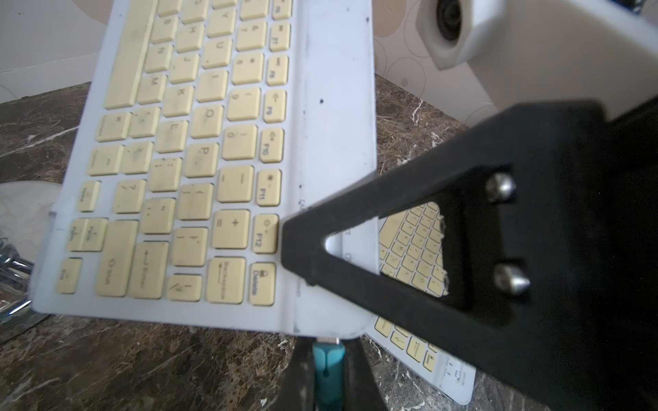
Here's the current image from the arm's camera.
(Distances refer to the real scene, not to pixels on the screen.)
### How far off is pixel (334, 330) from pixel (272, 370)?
15.7 centimeters.

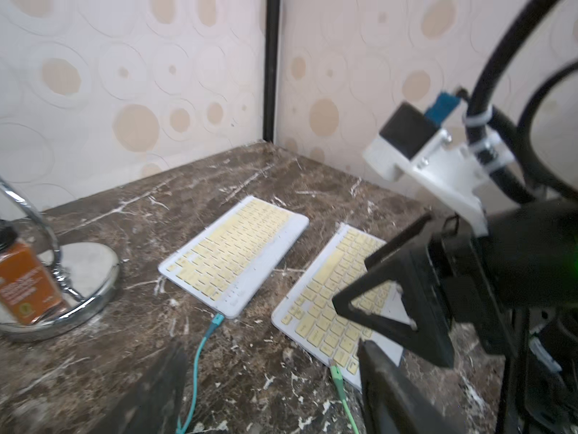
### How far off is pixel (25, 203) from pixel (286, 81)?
72.4 centimeters.

